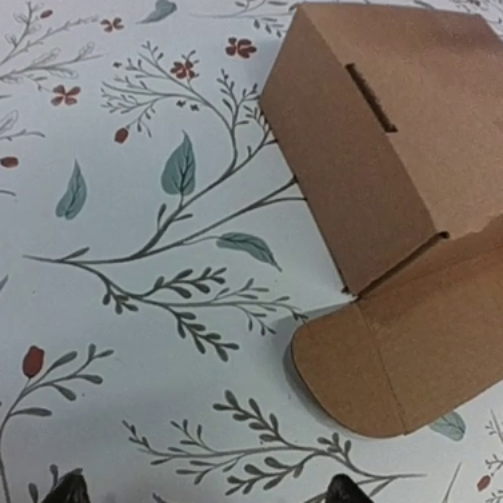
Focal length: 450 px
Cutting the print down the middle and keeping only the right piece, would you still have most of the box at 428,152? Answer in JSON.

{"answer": "yes"}

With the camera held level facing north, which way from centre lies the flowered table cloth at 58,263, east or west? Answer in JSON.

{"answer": "west"}

